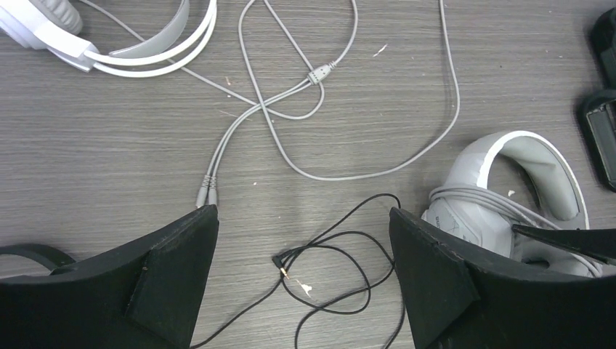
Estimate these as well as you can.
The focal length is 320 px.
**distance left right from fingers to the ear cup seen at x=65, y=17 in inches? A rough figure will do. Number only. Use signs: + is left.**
9

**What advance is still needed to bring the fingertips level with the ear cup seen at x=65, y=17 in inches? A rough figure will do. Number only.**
8

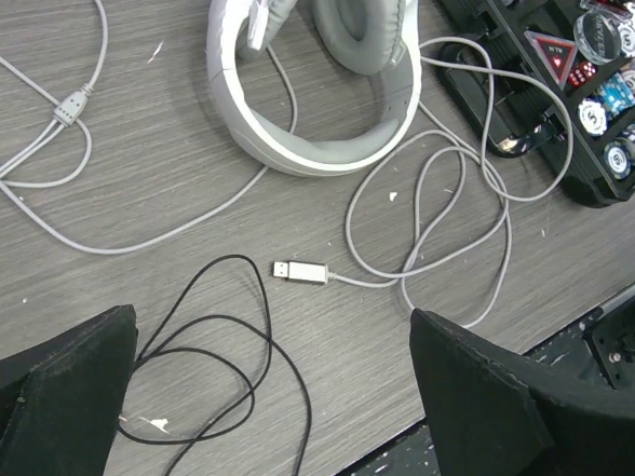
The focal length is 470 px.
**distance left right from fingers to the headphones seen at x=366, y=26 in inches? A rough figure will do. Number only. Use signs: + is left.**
-3

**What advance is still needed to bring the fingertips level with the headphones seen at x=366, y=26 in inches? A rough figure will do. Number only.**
12

